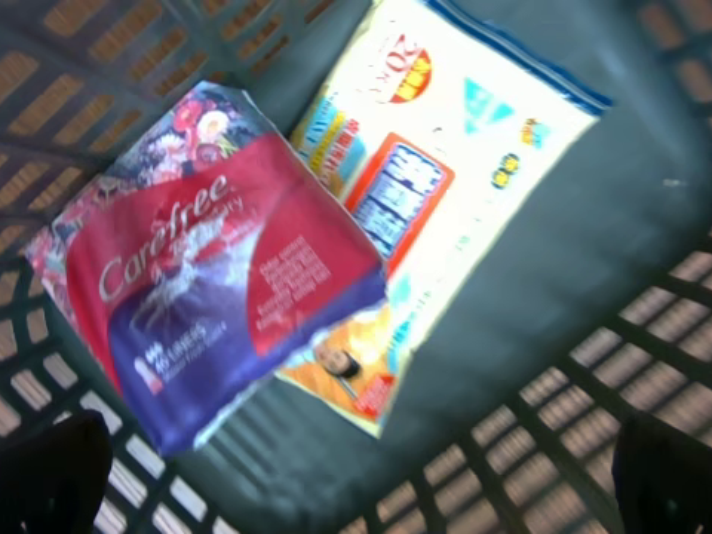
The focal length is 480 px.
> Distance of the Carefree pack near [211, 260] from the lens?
20.2 centimetres.
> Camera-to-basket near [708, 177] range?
27.2 centimetres.
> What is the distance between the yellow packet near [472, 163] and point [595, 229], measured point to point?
9.3 centimetres.
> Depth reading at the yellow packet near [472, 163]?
24.9 centimetres.
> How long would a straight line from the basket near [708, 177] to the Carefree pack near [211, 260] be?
27.5 centimetres.
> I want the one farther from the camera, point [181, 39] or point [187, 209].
Point [187, 209].
